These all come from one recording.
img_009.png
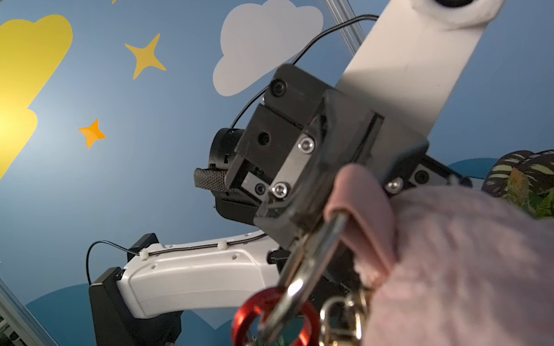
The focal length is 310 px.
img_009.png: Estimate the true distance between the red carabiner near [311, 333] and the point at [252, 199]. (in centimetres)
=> As the crow flies, the red carabiner near [311, 333] to the point at [252, 199] is 12.6 centimetres.
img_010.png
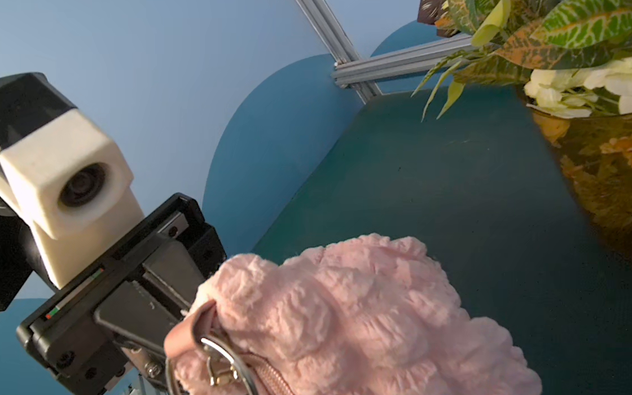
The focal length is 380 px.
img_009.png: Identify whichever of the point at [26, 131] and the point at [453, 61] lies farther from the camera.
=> Between the point at [453, 61] and the point at [26, 131], the one that lies farther from the camera is the point at [26, 131].
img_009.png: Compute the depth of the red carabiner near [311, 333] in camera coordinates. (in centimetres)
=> The distance between the lens and the red carabiner near [311, 333] is 8.0 centimetres.
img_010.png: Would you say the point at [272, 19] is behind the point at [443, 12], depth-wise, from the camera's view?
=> Yes.
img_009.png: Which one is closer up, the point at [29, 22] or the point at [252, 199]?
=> Comparing how far the point at [29, 22] and the point at [252, 199] are from the camera, the nearer is the point at [252, 199].
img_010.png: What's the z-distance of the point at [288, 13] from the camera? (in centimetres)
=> The point at [288, 13] has a depth from the camera of 83.6 centimetres.
